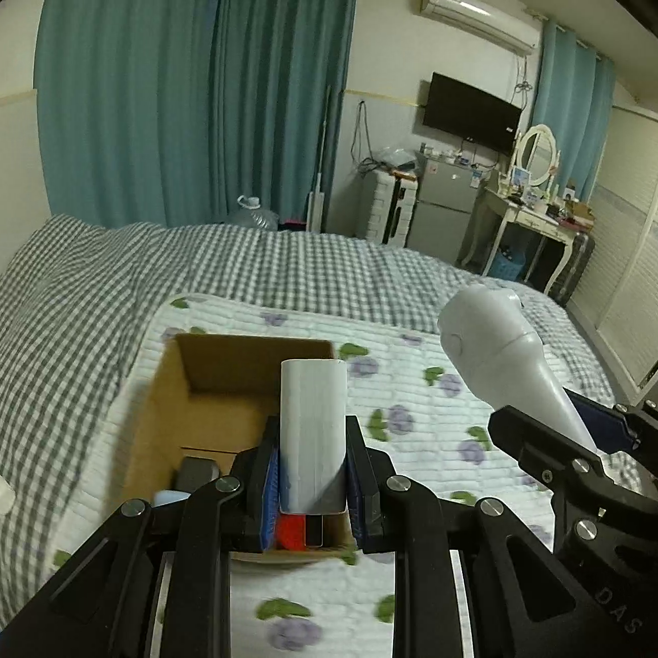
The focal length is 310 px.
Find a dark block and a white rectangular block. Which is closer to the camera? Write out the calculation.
Dark block: at (195, 473), depth: about 28.9 cm
White rectangular block: at (314, 430), depth: about 9.6 cm
Depths: 9.6 < 28.9
Closer to the camera: white rectangular block
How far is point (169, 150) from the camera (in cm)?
130.6
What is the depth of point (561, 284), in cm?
190.8
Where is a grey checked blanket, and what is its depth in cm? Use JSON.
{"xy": [43, 329], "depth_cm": 34.7}
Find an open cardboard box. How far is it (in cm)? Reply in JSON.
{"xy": [220, 364], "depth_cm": 36.1}
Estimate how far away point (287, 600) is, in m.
0.224
